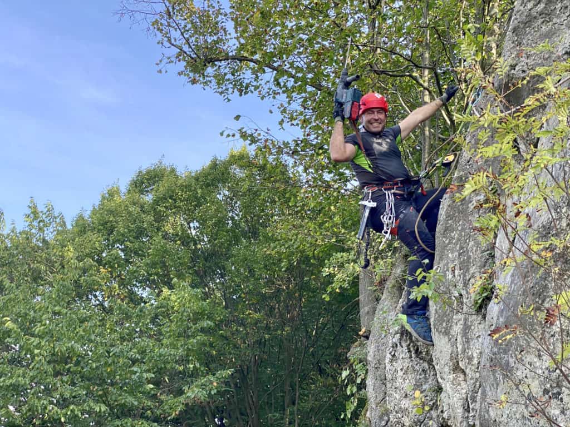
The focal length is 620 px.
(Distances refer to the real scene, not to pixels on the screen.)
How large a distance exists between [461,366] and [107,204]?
21646 mm

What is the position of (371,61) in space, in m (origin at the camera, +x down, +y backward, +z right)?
(-2.32, -9.40, 1.31)

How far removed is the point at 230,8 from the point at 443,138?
7185 mm

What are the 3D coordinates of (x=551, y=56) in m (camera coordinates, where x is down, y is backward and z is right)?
(-1.33, -5.21, 2.26)

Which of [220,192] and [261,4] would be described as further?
[220,192]

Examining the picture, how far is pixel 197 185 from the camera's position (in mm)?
24828

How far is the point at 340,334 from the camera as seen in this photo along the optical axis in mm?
23344

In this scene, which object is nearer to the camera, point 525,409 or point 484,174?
point 484,174

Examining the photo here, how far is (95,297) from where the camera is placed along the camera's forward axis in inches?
904

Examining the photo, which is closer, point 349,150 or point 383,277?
point 349,150

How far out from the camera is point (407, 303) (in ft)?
21.0

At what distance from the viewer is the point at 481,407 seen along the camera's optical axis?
4535 millimetres

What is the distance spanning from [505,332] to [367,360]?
14.3 ft

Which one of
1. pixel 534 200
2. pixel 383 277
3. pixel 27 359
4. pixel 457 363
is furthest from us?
pixel 27 359

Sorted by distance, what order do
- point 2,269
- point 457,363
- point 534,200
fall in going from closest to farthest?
point 534,200, point 457,363, point 2,269

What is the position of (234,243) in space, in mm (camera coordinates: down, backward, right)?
(1151, -23828, -1946)

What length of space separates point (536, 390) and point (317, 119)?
9.66 meters

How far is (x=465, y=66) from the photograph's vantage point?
4.87 metres

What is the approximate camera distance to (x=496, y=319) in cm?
433

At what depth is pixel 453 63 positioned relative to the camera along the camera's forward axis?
8844mm

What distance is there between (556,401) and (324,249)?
411 inches

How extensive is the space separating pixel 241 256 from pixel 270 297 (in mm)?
2200

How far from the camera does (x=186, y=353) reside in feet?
62.2
